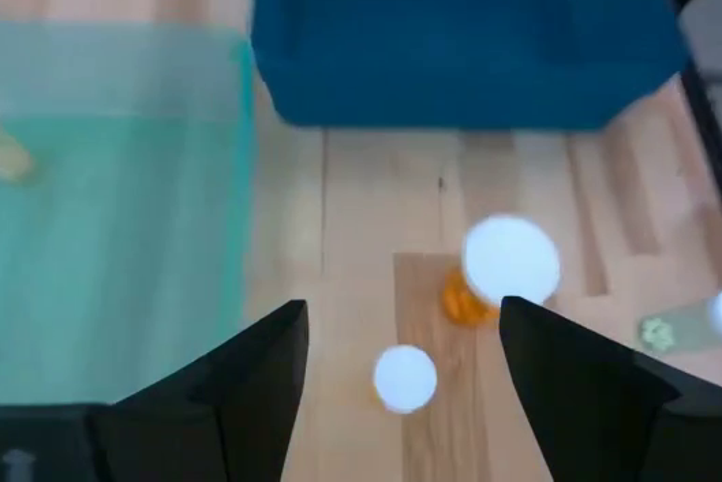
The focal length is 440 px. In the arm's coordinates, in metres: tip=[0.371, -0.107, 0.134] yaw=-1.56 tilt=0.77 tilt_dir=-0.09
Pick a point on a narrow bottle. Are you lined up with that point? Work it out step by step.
Narrow bottle: pixel (404, 377)
Where the gripper would land if lowered vertically: (355, 382)
Error right in the image ≈ 0.015 m
Error up in the image ≈ -0.004 m
Image right, in the arm's axes = (cos(yaw), sin(yaw)) = (cos(-1.56), sin(-1.56)) = (0.011, -1.000)
Image up, in the arm's axes = (-sin(yaw), cos(yaw)) = (1.000, 0.011)
Move = error right × image right + error up × image up = 0.015 × (0.011, -1.000) + (-0.004) × (1.000, 0.011) = (-0.004, -0.015) m
Goal = tip + move = (0.371, -0.107) + (-0.004, -0.015) = (0.367, -0.122) m
Distance to move = √((-0.004)² + (-0.015)²) = 0.016 m
Lined up (within 0.02 m)? 0.016 < 0.02, so yes
